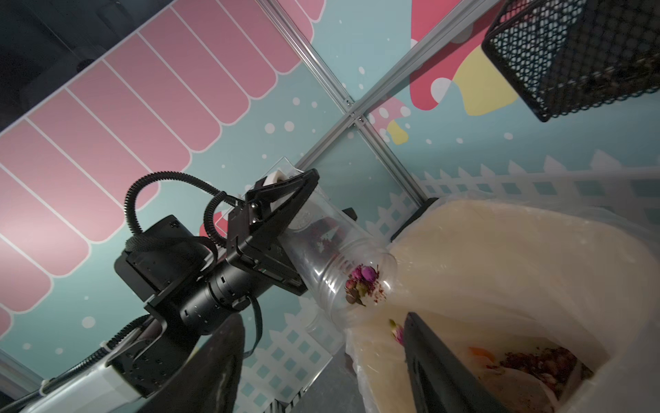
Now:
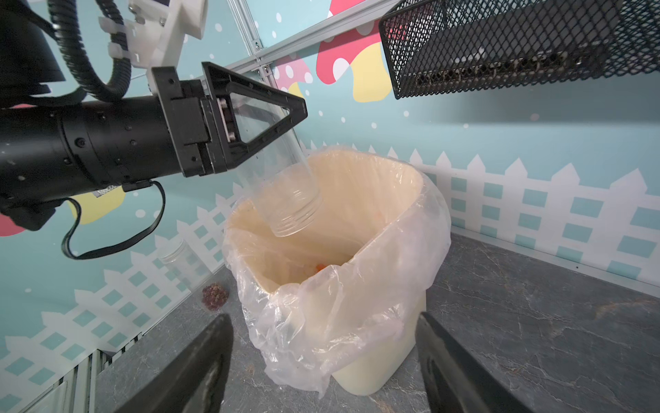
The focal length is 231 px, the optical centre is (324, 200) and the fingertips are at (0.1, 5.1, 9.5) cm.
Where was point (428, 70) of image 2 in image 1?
[603, 68]
